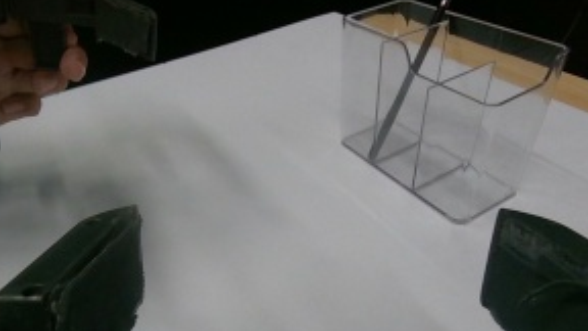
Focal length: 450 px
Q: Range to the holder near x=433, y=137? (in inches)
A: 10.7
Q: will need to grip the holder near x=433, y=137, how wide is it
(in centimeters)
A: 13.1
